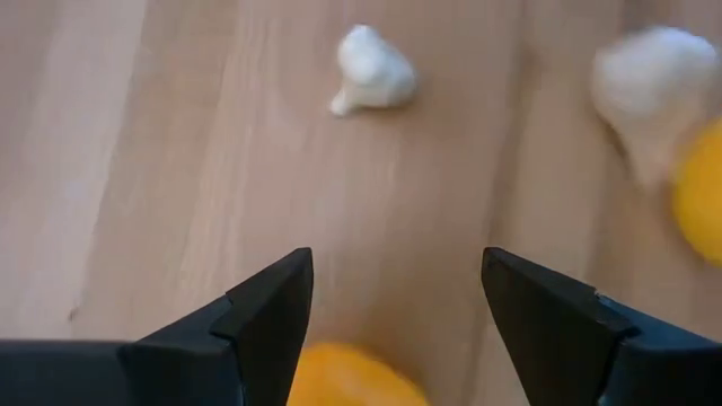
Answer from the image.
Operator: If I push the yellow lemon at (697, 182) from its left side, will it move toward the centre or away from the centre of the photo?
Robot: away from the centre
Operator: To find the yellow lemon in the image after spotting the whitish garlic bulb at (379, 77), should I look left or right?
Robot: right
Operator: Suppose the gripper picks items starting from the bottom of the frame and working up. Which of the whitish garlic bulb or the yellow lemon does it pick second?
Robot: the whitish garlic bulb
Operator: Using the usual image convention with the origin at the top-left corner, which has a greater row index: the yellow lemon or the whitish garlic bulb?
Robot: the yellow lemon
